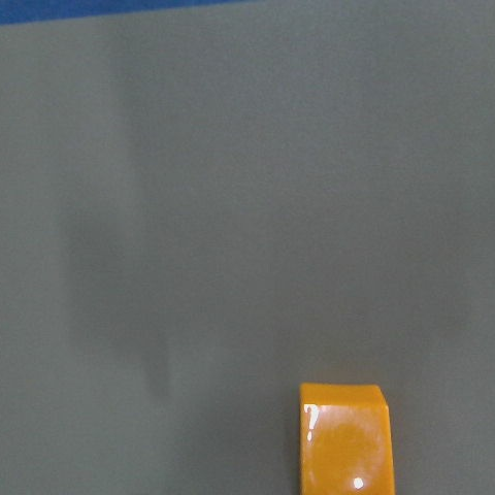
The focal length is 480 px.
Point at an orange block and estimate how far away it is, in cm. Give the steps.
Pixel: (344, 418)
Opposite edges: (300, 439), (390, 439)
Apparent size = 390 − 300 = 90 px
True size ≈ 3.1 cm
Distance = focal length × true size ÷ apparent size = 480 × 3.1 ÷ 90 = 16.5 cm
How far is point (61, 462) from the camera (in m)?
0.200
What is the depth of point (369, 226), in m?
0.183
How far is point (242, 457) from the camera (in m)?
0.195
